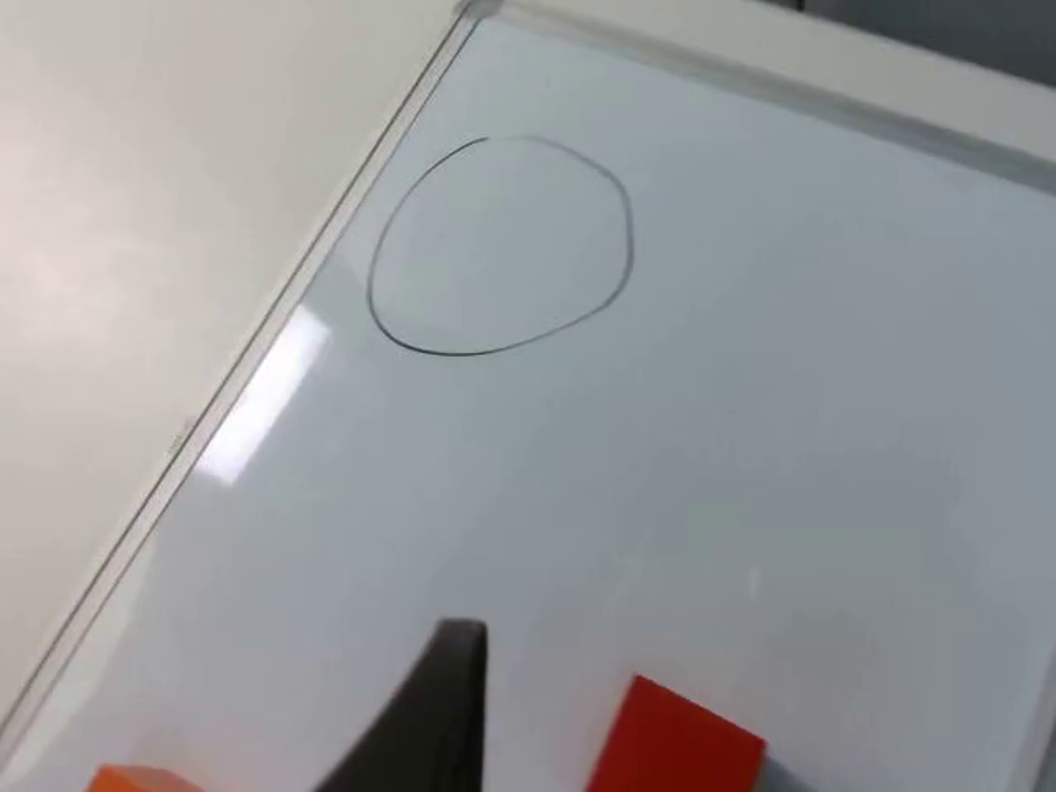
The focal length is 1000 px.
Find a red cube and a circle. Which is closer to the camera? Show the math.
Red cube: pixel (680, 741), depth ≈ 35.1 cm
Circle: pixel (500, 243), depth ≈ 48.6 cm
Depths: 35.1 < 48.6
Closer to the camera: red cube
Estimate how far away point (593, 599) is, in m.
0.42
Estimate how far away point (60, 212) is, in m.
0.55
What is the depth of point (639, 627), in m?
0.41
